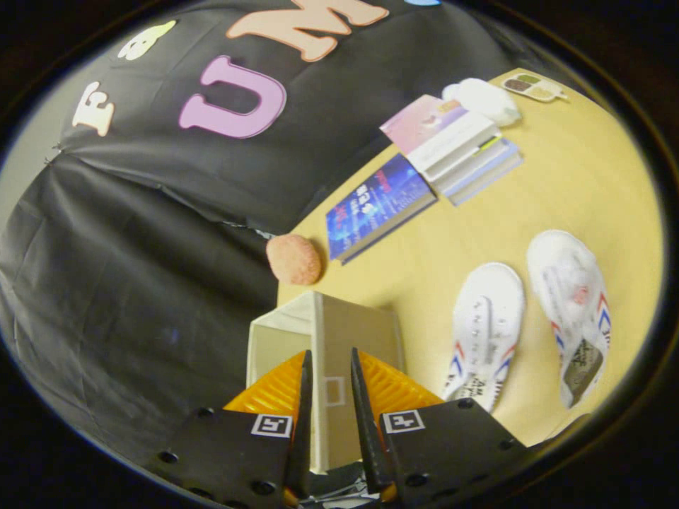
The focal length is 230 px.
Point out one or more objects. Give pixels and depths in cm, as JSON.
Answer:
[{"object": "storage box", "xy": [359, 332], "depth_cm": 26.8}]

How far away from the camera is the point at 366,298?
0.42 m

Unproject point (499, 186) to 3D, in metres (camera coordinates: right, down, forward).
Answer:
(0.251, -0.125, 0.285)

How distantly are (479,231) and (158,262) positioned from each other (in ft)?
2.84

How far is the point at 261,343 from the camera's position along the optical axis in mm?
357

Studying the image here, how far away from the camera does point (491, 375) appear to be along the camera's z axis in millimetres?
181

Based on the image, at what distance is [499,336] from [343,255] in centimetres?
35.0

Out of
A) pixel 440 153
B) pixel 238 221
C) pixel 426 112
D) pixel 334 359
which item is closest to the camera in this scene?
pixel 334 359

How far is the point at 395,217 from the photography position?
1.315 ft

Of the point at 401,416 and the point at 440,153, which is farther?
the point at 440,153

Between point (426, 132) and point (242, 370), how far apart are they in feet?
2.82

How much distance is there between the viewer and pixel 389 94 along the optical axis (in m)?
0.52

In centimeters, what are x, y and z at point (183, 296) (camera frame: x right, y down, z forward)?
(-50.2, 15.1, 61.5)

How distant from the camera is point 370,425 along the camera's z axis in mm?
61

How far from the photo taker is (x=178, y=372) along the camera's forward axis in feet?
1.57

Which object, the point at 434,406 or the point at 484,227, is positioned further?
the point at 484,227

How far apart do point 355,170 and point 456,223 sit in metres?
0.52

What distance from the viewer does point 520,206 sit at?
0.25 metres
